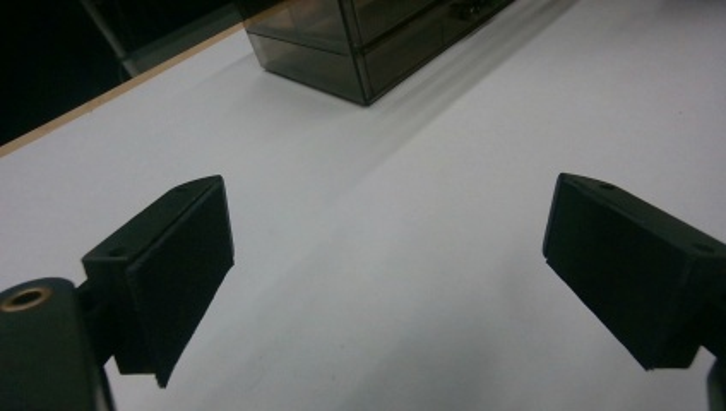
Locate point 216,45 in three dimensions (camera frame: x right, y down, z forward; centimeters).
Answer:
(-16.3, -17.9, 41.2)

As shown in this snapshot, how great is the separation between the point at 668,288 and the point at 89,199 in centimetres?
29.6

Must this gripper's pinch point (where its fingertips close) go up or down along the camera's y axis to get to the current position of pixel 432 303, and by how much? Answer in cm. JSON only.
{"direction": "down", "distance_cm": 2.9}

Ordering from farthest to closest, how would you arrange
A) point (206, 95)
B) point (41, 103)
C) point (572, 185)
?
point (41, 103) → point (206, 95) → point (572, 185)

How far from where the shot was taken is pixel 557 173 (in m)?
0.166

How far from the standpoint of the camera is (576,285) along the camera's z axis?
87 mm

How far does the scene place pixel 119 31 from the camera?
4.788 feet

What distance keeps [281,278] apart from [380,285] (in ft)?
0.146

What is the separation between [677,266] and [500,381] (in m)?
0.068

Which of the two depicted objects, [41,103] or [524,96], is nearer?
[524,96]

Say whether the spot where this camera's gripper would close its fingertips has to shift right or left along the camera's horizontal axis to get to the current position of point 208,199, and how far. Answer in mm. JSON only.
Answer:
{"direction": "left", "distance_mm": 46}

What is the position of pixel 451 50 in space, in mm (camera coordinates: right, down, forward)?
(65, -114, 271)

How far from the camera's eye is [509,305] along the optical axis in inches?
5.08

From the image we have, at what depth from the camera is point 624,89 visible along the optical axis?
195 millimetres

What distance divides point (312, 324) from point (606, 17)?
0.278 metres

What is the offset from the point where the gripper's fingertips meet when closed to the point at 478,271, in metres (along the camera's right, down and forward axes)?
(0.034, 0.017, 0.028)

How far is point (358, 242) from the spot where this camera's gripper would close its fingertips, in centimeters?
5.4

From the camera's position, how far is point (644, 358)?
0.069m

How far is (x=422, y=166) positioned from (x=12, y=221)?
27.3 centimetres

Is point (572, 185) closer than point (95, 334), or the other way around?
point (95, 334)

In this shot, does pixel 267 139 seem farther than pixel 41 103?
No

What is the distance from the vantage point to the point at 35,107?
131.6 cm

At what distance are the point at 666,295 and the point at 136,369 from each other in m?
0.096

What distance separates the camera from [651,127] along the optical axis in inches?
6.76

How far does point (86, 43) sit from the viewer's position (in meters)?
1.356

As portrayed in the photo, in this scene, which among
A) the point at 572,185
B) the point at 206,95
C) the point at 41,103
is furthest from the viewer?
the point at 41,103

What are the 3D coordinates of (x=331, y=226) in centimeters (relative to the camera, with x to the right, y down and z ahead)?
(-1.5, 1.0, 17.5)
